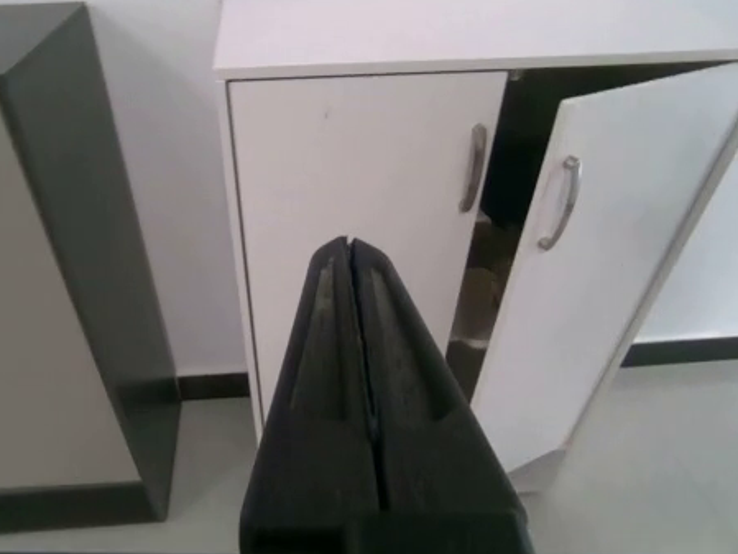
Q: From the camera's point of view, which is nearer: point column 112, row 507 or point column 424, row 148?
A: The closer one is point column 424, row 148.
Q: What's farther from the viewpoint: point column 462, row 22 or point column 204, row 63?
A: Point column 204, row 63, by depth.
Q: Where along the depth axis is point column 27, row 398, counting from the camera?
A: Roughly 603 millimeters.
